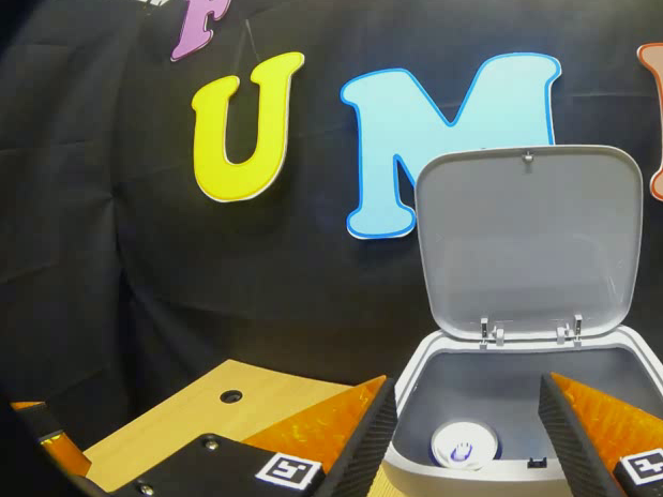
When the point at (632, 358) and the point at (206, 351) are compared by distance to the camera, the closer is the point at (632, 358).
In this photo, of the point at (611, 162) and the point at (345, 297), the one closer to the camera is the point at (611, 162).
Of the two, the point at (433, 342) and the point at (452, 184), the farther is the point at (433, 342).
